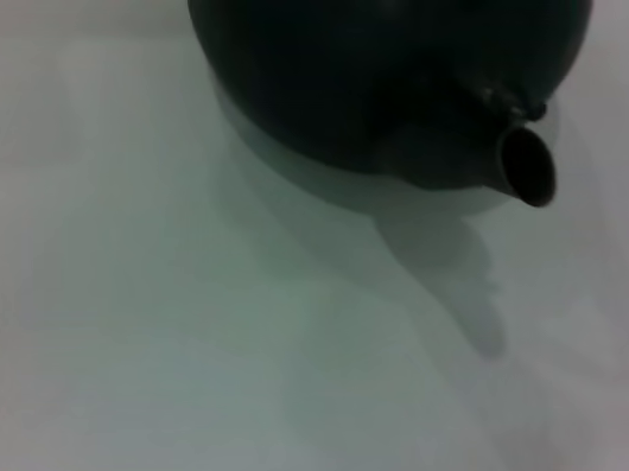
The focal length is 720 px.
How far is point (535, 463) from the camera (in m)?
0.234
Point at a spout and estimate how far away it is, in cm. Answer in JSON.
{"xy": [525, 166], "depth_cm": 18.0}
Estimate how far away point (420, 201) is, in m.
0.271
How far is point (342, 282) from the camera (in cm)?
24.9
